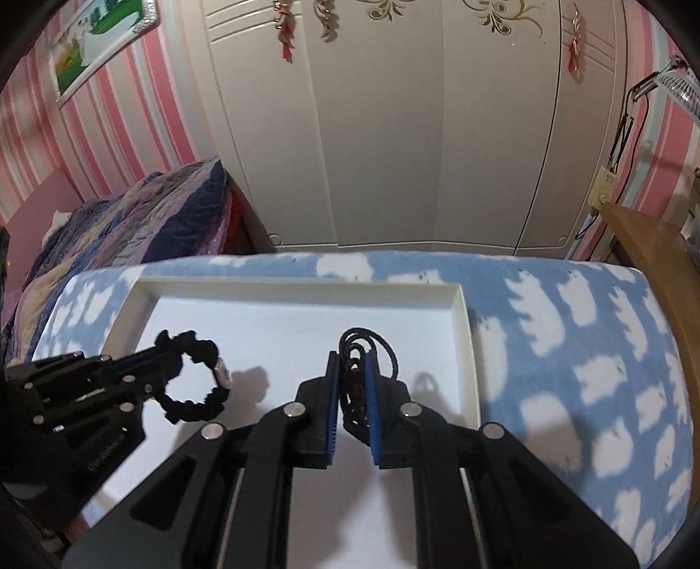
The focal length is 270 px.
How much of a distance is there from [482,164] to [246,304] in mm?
897

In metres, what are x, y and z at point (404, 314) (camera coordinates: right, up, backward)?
(0.044, -0.022, -0.217)

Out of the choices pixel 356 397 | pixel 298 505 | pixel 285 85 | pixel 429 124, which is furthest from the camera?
pixel 429 124

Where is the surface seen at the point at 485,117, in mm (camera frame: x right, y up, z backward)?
(432, 544, -653)

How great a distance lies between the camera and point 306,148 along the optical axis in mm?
812

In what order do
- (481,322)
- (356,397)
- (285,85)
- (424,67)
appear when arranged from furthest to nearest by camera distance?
(285,85) → (424,67) → (481,322) → (356,397)

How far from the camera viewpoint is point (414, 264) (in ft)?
0.834

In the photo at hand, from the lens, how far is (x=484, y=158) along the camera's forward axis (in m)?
0.768

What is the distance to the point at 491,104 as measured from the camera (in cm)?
61.5

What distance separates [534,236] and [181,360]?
4.169 feet

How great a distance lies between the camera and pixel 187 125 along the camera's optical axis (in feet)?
3.955

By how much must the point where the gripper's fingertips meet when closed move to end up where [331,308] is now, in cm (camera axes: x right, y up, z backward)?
(-1.7, 1.8, -9.8)

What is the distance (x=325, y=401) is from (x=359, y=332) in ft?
0.211

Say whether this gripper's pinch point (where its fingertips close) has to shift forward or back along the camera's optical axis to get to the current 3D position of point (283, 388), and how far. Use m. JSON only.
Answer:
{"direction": "forward", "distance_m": 0.058}

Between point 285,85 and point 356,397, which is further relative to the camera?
point 285,85

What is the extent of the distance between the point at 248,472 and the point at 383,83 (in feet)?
2.863

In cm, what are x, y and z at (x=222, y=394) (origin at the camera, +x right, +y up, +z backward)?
(-7.6, -6.4, -13.8)

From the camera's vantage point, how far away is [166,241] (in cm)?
66.7

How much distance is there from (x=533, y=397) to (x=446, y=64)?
845mm

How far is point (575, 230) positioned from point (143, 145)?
2.610 m

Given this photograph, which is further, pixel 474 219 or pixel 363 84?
pixel 474 219

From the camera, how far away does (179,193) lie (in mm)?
908

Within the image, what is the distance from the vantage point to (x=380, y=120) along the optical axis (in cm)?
72.1

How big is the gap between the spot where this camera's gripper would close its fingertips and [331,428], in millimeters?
58

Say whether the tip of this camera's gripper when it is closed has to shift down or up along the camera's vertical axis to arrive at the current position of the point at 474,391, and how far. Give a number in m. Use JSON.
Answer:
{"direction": "down", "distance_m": 0.027}

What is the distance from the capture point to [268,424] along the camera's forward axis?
66mm

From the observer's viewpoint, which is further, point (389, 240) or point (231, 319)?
point (389, 240)
